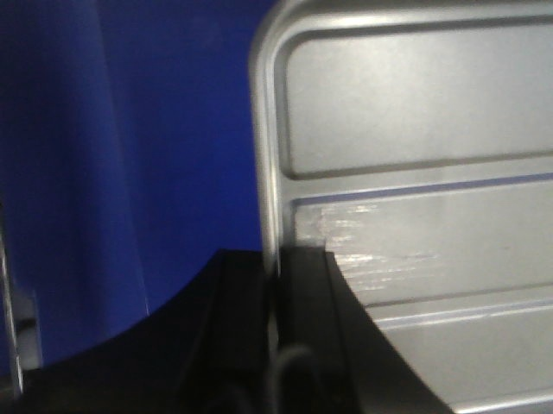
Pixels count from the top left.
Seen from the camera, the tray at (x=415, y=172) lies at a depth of 5in.
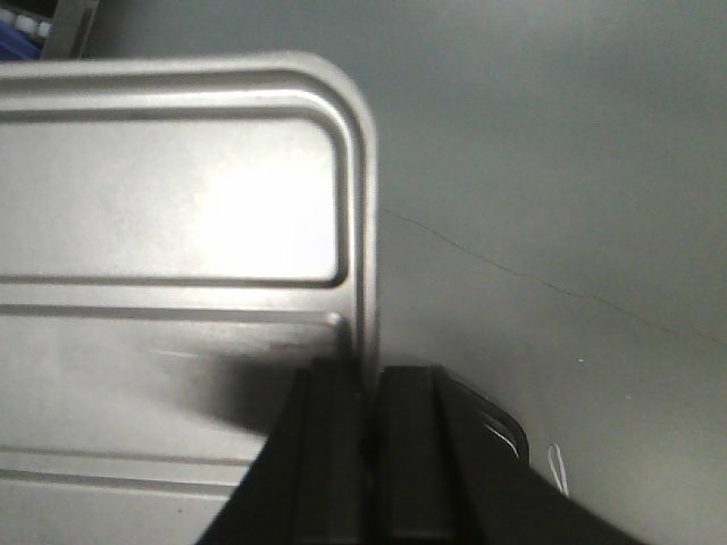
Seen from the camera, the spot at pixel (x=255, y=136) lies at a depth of 4in.
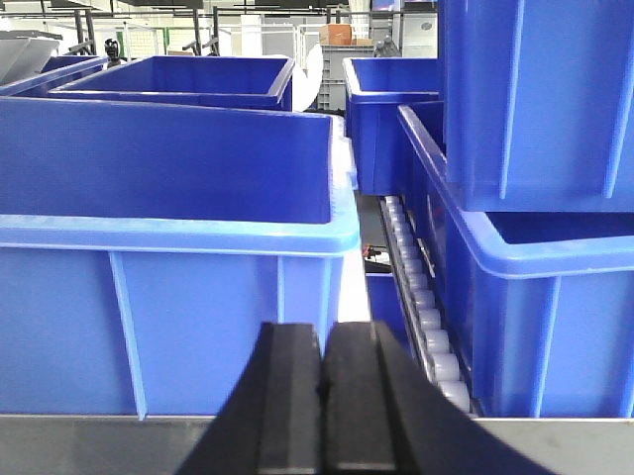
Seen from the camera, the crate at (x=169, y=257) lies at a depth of 12in.
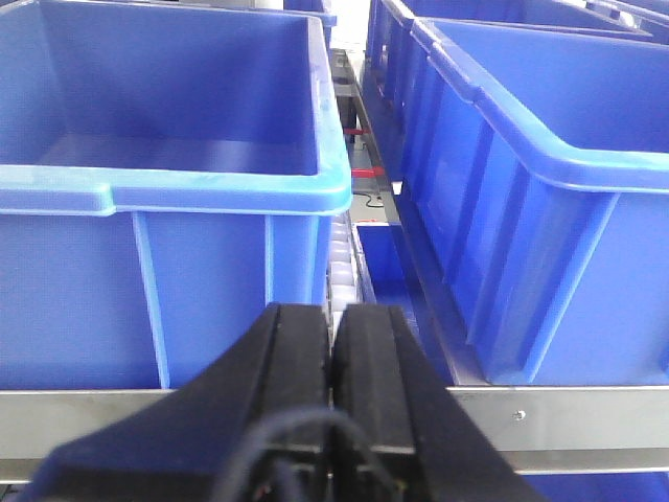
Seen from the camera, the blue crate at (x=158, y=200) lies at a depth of 10in.
